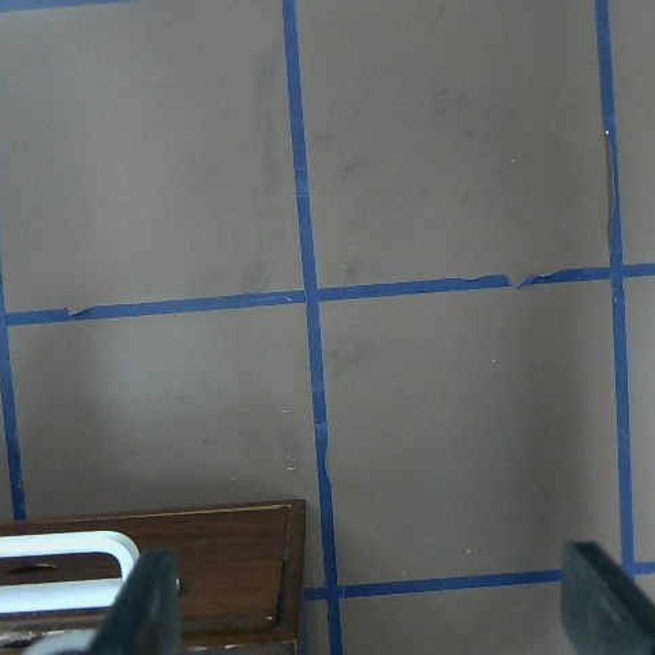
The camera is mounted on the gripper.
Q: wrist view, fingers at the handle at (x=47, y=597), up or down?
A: Should be down.
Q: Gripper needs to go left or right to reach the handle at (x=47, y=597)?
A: My answer: left.
